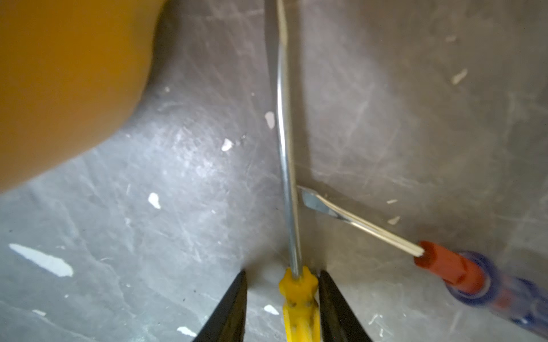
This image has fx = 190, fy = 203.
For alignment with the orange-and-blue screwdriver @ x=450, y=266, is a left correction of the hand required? no
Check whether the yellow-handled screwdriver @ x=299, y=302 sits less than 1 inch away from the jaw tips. yes
